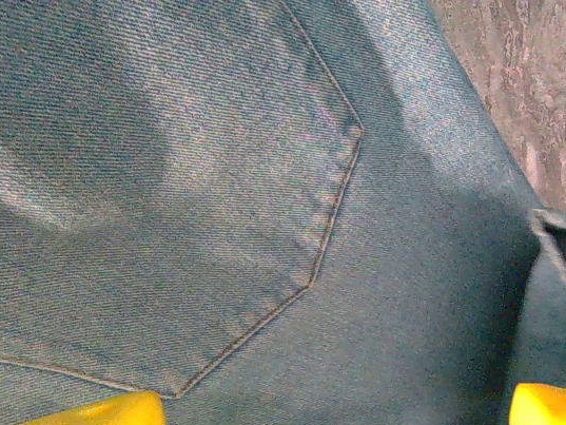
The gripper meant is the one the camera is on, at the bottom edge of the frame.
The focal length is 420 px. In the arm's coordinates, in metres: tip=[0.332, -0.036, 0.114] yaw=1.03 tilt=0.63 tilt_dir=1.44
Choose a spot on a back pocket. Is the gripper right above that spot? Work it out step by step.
Back pocket: at (173, 142)
Going straight down, the gripper lands at: (201, 295)
Error right in the picture ≈ -0.012 m
Error up in the picture ≈ 0.061 m
Picture right, in the arm's axes = (cos(yaw), sin(yaw)) = (cos(1.03), sin(1.03)) = (0.515, 0.857)
Picture up, in the arm's axes = (-sin(yaw), cos(yaw)) = (-0.857, 0.515)
Move = error right * picture right + error up * picture up = -0.012 * (0.515, 0.857) + 0.061 * (-0.857, 0.515) = (-0.058, 0.021) m
Target = tip + move = (0.332, -0.036) + (-0.058, 0.021) = (0.274, -0.015) m
Length of the move = sqrt((-0.058)^2 + 0.021^2) = 0.062 m
Lined up (within 0.02 m)? 0.062 >= 0.02, so no
